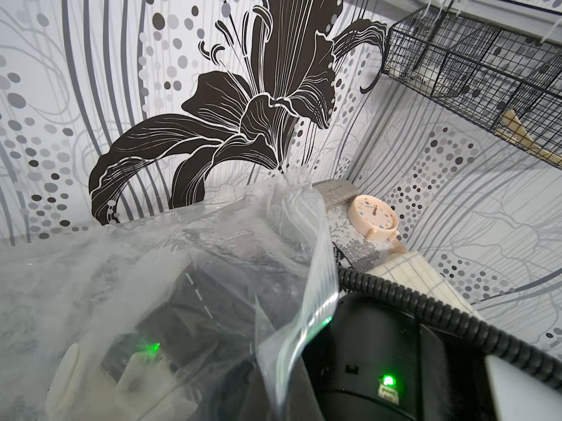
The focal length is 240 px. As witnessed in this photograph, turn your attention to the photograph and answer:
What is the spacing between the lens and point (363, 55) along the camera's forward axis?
0.513 metres

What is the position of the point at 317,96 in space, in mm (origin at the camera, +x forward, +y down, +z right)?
(518, -232, 79)

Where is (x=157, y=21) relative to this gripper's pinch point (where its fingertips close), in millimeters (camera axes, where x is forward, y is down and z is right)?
(200, -273, -153)

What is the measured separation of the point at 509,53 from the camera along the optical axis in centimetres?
44.5

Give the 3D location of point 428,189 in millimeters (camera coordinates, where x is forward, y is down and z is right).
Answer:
(622, -50, 381)

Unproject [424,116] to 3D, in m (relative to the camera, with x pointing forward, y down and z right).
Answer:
(0.602, -0.220, 0.357)

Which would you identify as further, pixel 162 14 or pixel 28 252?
pixel 28 252

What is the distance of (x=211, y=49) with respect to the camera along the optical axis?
34.9 centimetres

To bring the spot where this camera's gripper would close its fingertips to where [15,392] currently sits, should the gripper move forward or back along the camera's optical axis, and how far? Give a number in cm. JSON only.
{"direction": "forward", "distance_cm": 15.7}

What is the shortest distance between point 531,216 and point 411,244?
0.823ft

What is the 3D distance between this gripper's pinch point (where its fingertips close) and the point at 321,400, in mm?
27

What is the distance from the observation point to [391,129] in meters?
0.668

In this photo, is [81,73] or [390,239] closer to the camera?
[81,73]

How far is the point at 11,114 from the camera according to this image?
27.4cm

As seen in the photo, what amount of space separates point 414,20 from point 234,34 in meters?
0.376

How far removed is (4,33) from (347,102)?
1.862ft

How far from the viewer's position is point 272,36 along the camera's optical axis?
38.5cm

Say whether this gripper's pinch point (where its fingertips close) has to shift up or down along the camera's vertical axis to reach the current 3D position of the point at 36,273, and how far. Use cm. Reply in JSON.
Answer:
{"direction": "down", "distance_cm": 3.4}

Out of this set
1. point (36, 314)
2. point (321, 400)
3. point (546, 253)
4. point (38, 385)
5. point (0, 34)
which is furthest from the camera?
point (546, 253)

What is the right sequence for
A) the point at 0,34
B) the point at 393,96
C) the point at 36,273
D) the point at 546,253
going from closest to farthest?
the point at 0,34
the point at 36,273
the point at 546,253
the point at 393,96

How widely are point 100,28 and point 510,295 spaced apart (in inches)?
33.20

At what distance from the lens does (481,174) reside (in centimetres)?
53.1

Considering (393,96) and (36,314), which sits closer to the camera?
(36,314)

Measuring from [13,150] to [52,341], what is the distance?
23.2 centimetres

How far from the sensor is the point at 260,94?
1.440ft

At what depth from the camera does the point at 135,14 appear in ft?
0.919
